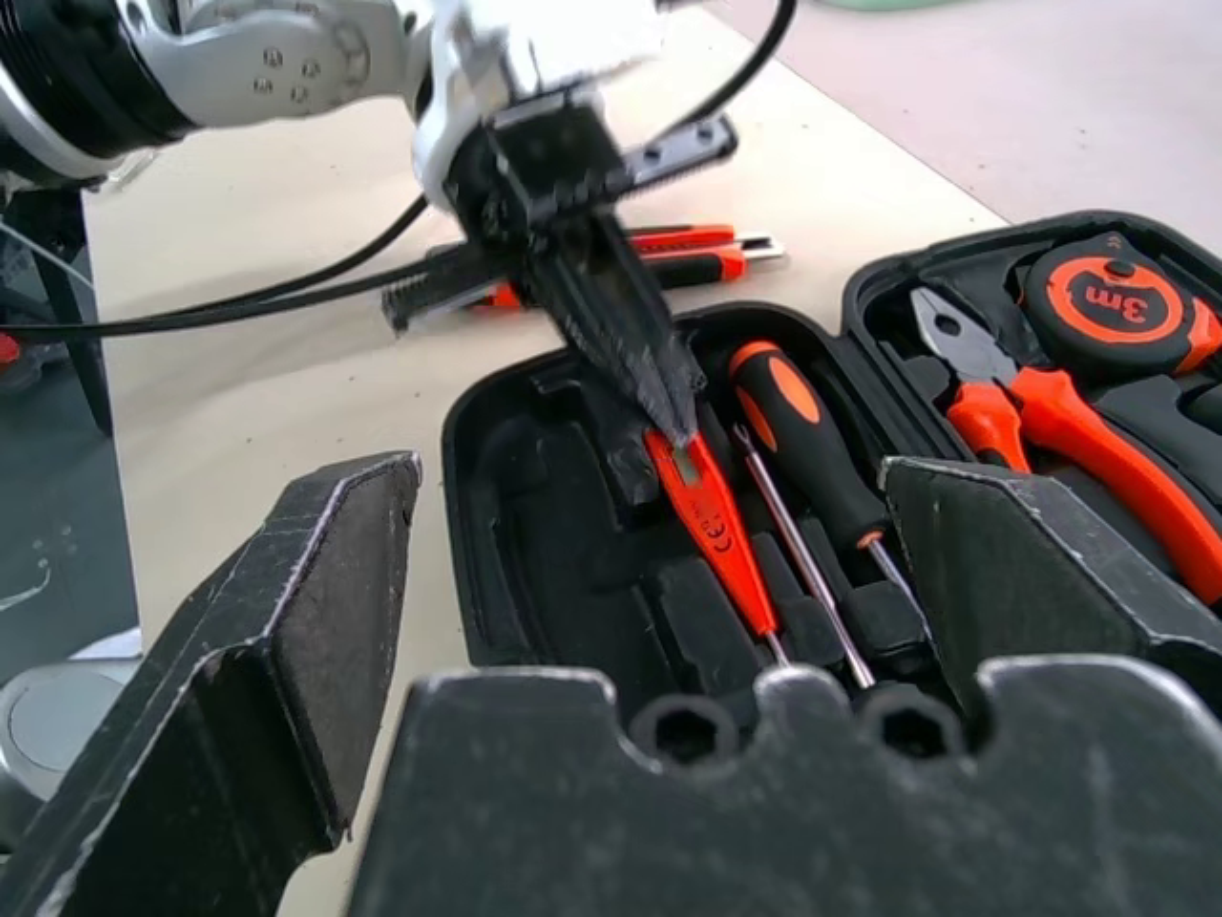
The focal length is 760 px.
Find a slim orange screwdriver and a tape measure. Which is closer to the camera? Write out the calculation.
Slim orange screwdriver: at (716, 526), depth ≈ 23.1 cm
Tape measure: at (1110, 297), depth ≈ 27.1 cm
Comparison: 23.1 < 27.1
Answer: slim orange screwdriver
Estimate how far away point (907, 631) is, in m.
0.21
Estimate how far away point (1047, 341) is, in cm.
26.5
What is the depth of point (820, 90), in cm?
42.8
